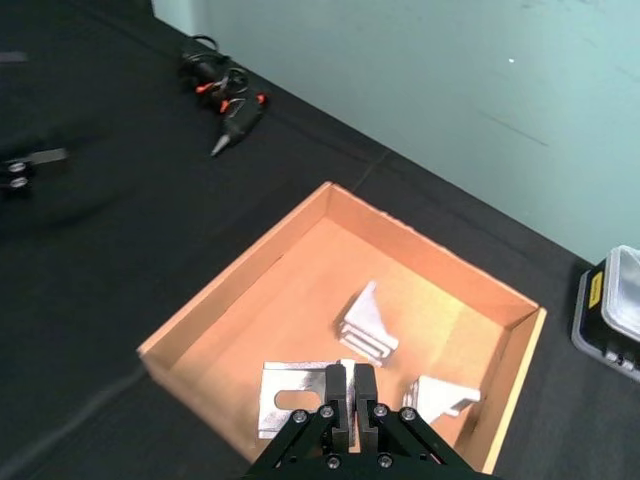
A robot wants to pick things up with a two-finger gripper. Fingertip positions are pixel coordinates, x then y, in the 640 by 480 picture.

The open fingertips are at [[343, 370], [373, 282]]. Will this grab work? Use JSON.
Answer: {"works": true}

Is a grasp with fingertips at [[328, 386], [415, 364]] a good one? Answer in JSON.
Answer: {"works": false, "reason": "blocked"}

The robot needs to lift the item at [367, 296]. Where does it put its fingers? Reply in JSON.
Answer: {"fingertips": [[314, 351], [395, 326]]}

